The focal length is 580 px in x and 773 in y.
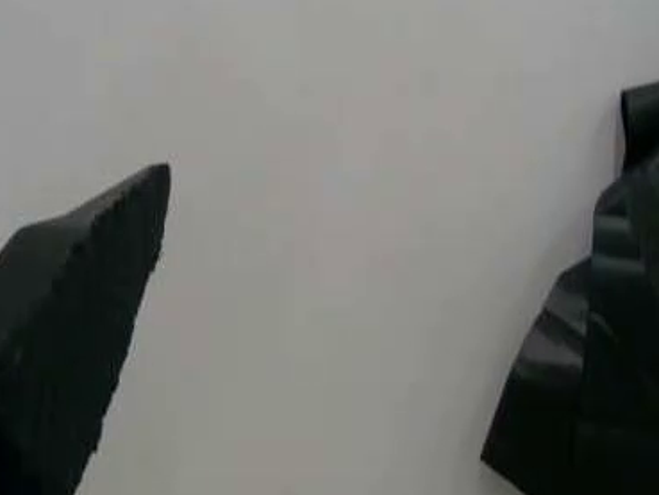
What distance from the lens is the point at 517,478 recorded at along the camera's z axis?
1.555ft

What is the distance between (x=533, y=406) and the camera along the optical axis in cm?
46.2

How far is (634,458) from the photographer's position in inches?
17.28

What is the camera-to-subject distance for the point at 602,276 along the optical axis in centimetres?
42.8

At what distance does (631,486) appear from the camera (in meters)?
0.442

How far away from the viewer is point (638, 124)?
414mm

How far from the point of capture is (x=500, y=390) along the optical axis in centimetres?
47.0

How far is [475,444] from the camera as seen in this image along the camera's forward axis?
0.482 m
